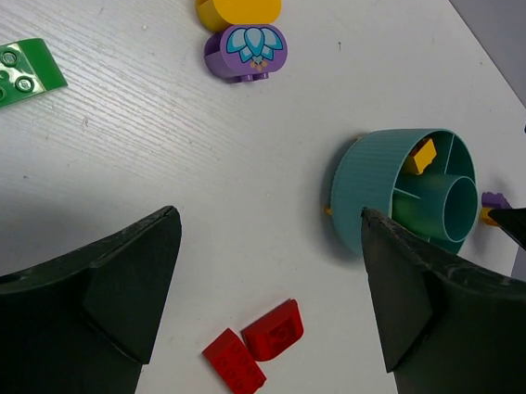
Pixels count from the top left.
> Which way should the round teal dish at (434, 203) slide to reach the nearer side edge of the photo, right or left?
Right
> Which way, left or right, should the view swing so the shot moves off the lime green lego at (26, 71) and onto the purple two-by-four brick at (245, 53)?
Right
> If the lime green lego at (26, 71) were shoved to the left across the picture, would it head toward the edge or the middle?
The edge
